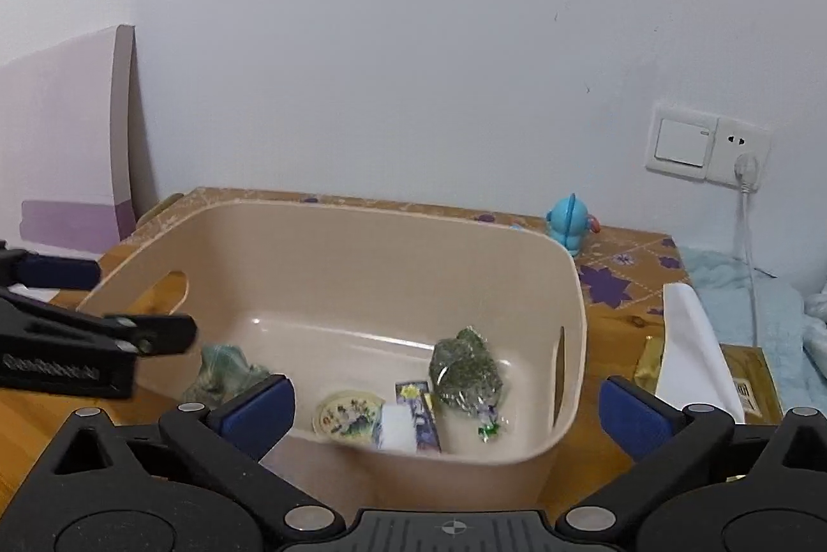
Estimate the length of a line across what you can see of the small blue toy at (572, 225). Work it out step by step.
Actual span ≈ 5.3 cm
Opposite edges: (553, 206), (585, 238)
Span in the image = √((585 - 553)² + (238 - 206)²) = 45 px
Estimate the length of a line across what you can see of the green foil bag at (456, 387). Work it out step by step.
Actual span ≈ 5.3 cm
Opposite edges: (432, 393), (502, 378)
Span in the image = √((502 - 432)² + (393 - 378)²) = 72 px
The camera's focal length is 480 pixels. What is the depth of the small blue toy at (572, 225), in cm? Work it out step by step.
Distance from the camera = focal length × actual span / span in the image = 480 × 5.3 / 45 = 56.5 cm
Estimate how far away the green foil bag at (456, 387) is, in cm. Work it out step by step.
Distance from the camera = focal length × actual span / span in the image = 480 × 5.3 / 72 = 35.3 cm
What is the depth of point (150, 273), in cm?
30.0
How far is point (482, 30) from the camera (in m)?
0.53
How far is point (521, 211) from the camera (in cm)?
64.3
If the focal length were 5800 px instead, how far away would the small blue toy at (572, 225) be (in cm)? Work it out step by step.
Distance from the camera = focal length × actual span / span in the image = 5800 × 5.3 / 45 = 683.1 cm
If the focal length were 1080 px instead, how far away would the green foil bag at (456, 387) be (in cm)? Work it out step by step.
Distance from the camera = focal length × actual span / span in the image = 1080 × 5.3 / 72 = 79.5 cm
